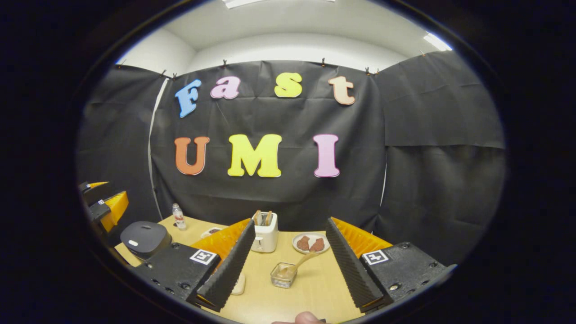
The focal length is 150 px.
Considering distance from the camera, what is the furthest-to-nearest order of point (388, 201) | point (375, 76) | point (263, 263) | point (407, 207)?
point (375, 76)
point (388, 201)
point (407, 207)
point (263, 263)

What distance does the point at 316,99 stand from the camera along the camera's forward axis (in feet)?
3.093

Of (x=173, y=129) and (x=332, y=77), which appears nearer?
(x=173, y=129)

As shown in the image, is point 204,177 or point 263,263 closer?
point 263,263

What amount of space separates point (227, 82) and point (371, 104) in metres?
1.176

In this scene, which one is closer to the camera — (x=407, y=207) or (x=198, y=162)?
(x=407, y=207)

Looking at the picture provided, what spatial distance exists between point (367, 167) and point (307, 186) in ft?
1.519

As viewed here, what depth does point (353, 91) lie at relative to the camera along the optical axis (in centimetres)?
94.6

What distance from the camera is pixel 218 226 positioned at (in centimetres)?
77.7

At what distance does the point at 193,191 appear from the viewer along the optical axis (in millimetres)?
871

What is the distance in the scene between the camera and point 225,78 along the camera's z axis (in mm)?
893

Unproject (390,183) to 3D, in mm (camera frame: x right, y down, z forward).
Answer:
(715, 150, 847)

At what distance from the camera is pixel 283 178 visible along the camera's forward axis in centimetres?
93.1

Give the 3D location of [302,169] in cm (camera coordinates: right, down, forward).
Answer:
(7.9, 3.7, 93.3)

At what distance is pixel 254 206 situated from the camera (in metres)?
0.917

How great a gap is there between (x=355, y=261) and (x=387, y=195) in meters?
1.050

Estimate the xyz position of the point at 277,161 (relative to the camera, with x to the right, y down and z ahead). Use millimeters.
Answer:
(-79, -23, 943)

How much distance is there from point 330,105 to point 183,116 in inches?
44.97

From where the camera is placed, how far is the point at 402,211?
68.3 centimetres

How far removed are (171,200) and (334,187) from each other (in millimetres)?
1255

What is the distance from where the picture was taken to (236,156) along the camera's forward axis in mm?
928

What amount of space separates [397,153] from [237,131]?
1126 millimetres

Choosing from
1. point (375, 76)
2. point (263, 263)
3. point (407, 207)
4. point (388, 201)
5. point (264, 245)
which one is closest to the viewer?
point (263, 263)
